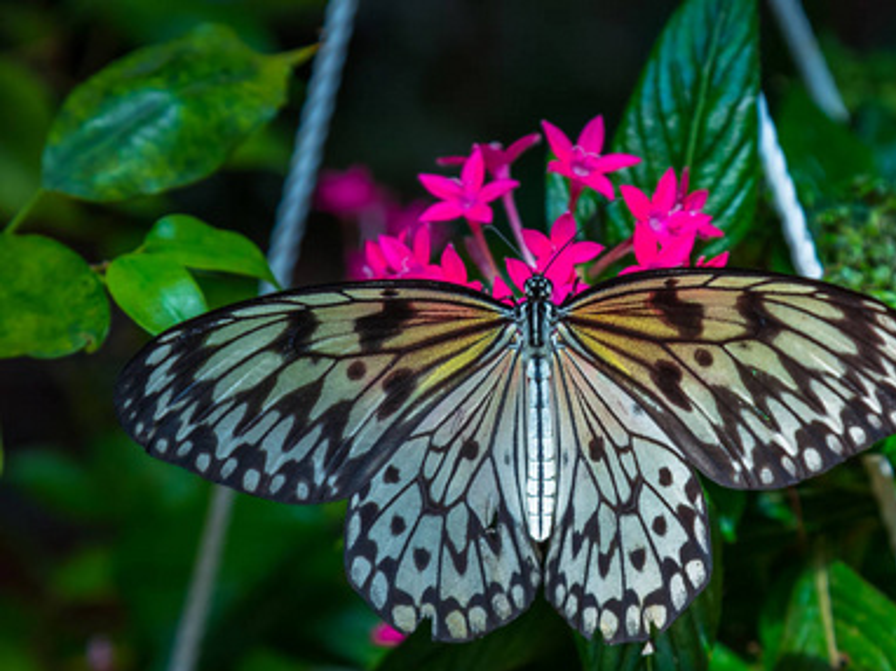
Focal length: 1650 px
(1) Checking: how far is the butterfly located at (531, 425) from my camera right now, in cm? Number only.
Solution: 24.3
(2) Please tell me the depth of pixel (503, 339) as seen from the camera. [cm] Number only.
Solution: 25.0
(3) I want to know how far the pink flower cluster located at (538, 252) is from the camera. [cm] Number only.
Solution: 25.2
